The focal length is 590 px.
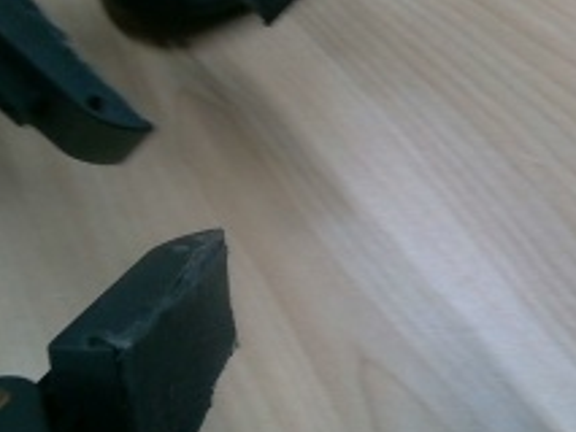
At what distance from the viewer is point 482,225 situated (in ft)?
0.552

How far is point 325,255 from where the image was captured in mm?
175

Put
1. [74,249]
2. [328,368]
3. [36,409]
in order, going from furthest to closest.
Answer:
[74,249] > [328,368] > [36,409]

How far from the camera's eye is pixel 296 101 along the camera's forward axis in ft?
0.700

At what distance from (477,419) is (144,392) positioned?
98 mm

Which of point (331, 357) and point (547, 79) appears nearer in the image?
point (331, 357)

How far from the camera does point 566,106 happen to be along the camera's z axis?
7.32 inches

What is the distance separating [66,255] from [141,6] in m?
0.111

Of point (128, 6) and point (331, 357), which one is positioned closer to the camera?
point (331, 357)

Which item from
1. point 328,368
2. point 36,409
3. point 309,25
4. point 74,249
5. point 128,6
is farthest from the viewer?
point 128,6

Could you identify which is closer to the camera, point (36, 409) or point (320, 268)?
point (36, 409)

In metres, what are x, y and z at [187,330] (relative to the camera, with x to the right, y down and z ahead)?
(-0.013, 0.015, 0.081)

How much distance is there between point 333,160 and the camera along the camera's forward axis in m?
0.194

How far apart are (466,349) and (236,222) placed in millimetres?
81

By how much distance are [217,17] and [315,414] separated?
0.552 feet

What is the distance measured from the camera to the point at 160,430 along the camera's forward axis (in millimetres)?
74

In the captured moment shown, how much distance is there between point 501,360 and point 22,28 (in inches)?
5.23

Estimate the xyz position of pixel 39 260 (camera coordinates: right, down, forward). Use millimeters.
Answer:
(-75, 14, 197)

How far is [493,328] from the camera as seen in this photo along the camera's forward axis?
0.150 meters

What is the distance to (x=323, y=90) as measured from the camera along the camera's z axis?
0.213 m

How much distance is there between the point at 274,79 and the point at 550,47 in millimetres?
102

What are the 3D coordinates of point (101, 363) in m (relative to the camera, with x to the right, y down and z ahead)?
(-0.020, 0.016, 0.067)

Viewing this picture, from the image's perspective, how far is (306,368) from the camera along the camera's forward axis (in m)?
0.157
